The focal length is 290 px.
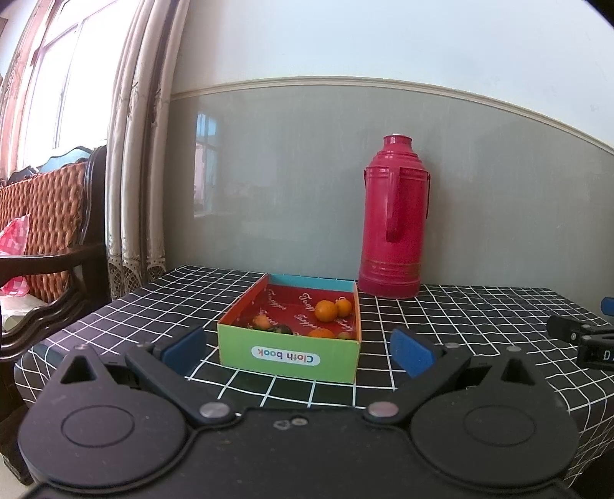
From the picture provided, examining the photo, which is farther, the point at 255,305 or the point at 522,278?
the point at 522,278

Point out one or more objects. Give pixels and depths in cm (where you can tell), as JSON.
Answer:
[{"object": "dark fruit", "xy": [282, 329]}, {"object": "open cardboard box", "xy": [289, 355], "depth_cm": 30.6}]

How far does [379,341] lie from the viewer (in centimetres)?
41.1

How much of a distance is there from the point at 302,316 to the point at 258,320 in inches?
4.64

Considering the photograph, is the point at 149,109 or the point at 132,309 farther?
the point at 149,109

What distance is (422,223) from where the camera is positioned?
23.29 inches

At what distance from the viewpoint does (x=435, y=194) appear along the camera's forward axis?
26.94 inches

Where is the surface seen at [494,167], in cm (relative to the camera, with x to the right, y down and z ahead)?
(54.5, -26.1, 64.0)

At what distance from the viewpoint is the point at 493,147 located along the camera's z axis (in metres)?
0.630

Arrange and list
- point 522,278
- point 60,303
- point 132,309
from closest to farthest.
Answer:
point 132,309, point 60,303, point 522,278

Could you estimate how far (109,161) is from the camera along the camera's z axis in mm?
651

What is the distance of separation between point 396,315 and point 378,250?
156 millimetres

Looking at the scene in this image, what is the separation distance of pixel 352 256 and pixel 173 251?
536 mm

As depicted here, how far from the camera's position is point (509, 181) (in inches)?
25.10

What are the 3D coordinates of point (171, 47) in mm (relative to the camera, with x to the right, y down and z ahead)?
(-393, -651, 627)

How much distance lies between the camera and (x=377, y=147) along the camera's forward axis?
0.690 metres

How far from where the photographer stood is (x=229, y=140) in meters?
0.748

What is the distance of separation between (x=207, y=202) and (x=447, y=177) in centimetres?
67.3
